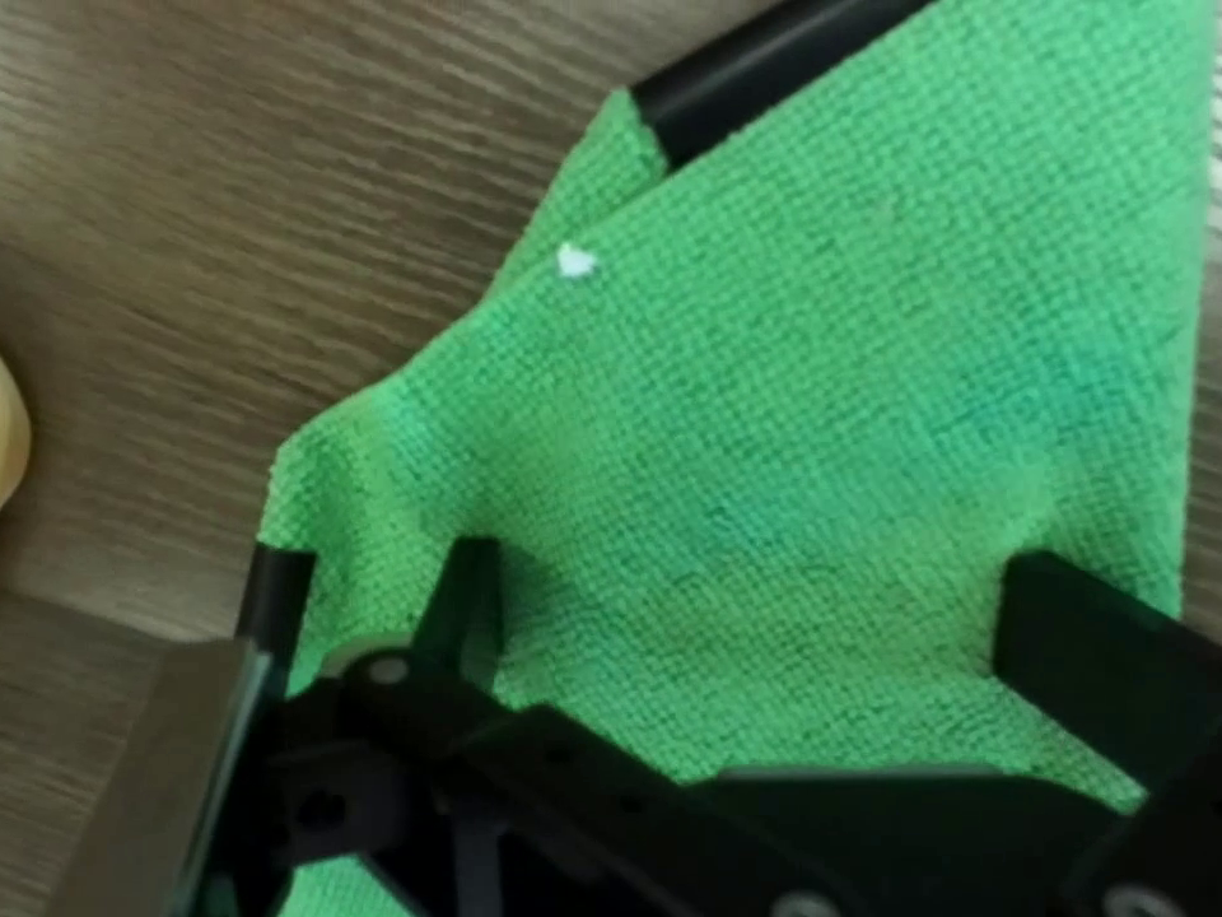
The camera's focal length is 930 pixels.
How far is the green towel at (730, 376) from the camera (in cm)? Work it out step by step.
Physical size: about 11.8 cm
Edge pixels: (416, 357), (1190, 405)
Apparent size = sqrt((1190 - 416)^2 + (405 - 357)^2) = 775 px
Depth = focal length * physical size / apparent size = 930 * 11.8 / 775 = 14.2 cm
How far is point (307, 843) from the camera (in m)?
0.112
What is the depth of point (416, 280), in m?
0.160
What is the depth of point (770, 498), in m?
0.147
